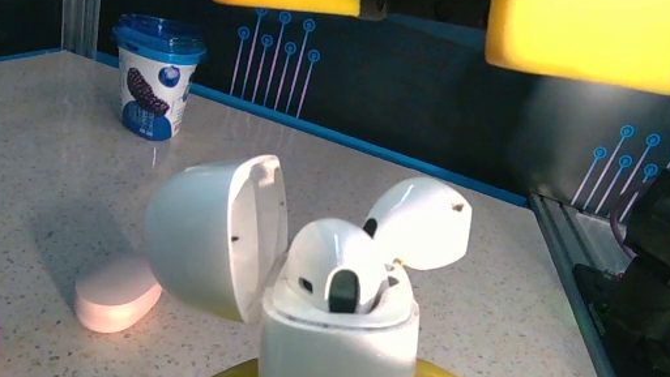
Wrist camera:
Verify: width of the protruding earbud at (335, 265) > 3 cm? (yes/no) No
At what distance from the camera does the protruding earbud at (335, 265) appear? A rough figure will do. I'd estimate 6 cm.
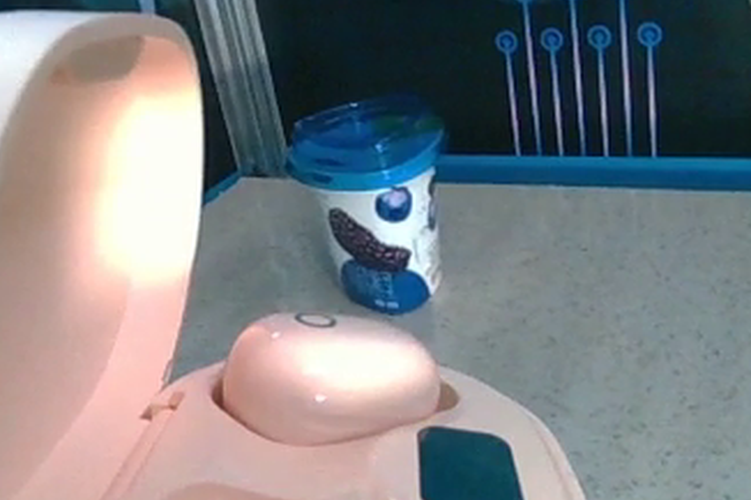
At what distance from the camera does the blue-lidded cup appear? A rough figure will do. I'd estimate 50 cm.
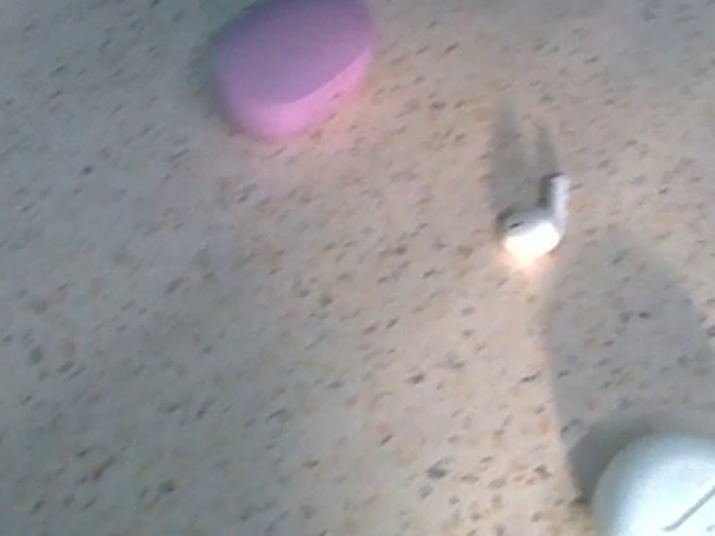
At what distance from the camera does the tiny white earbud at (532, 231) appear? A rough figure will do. I'd estimate 25 cm.
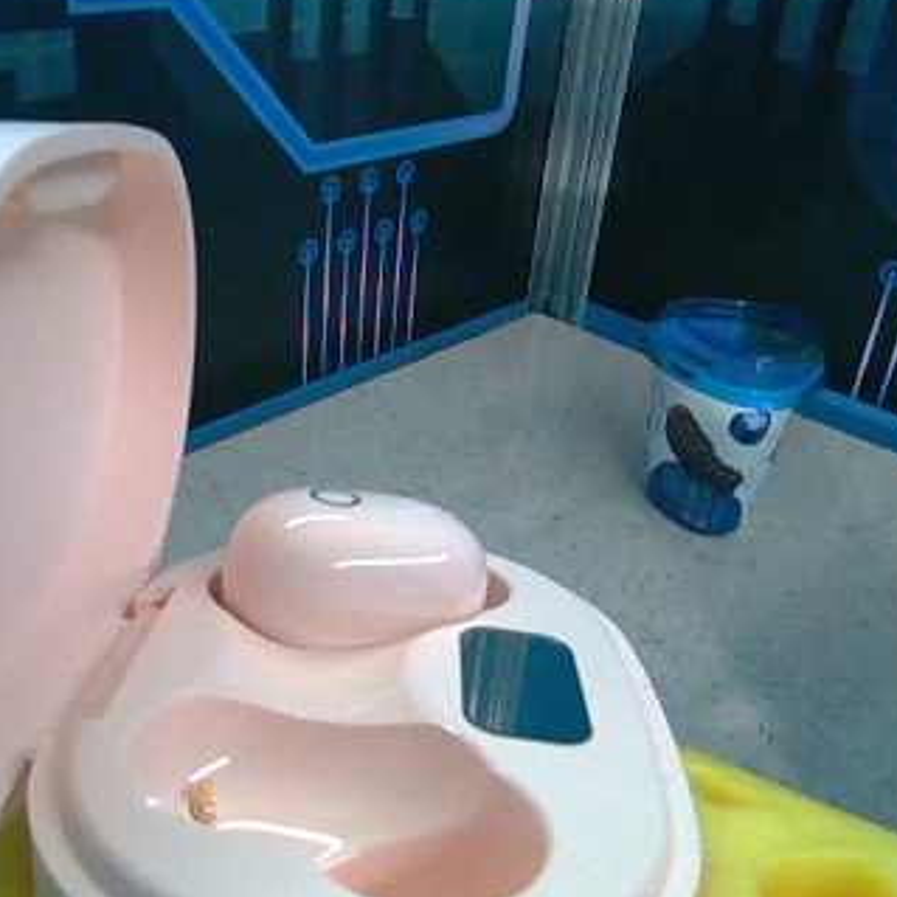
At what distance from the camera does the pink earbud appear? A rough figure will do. I'd estimate 8 cm.
